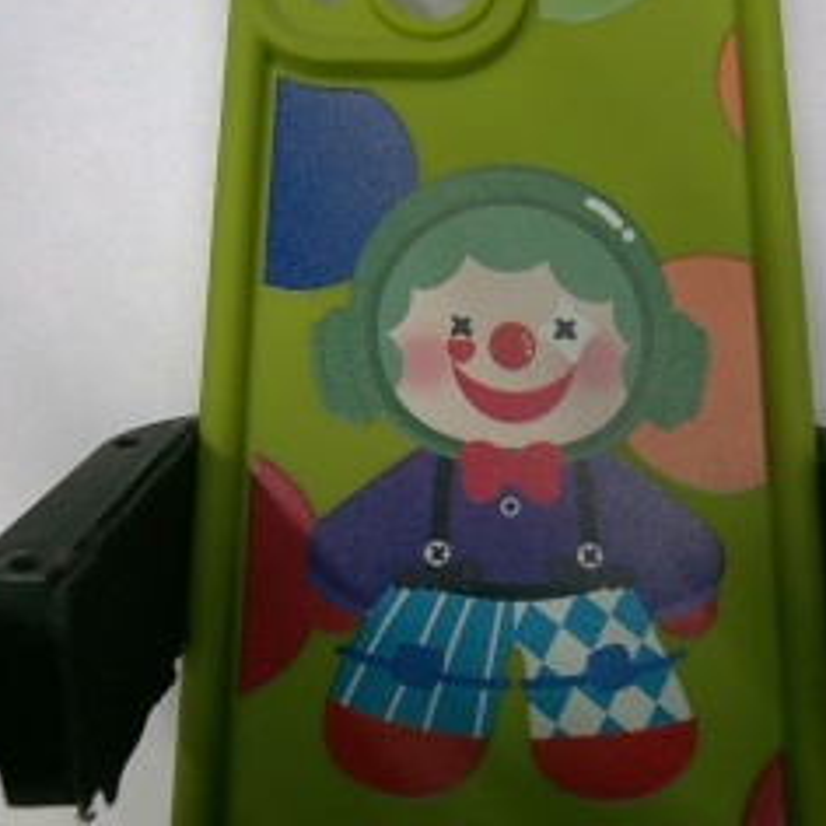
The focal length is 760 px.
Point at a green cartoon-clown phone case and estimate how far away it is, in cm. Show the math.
Location: (509, 628)
Edges: (204, 406), (806, 406)
Size in the image = 806 - 204 = 602 px
Physical size ≈ 6.4 cm
Depth = focal length * physical size / size in the image = 760 * 6.4 / 602 = 8.1 cm
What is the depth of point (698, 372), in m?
0.082
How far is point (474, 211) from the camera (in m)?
0.086
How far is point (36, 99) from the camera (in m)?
0.113
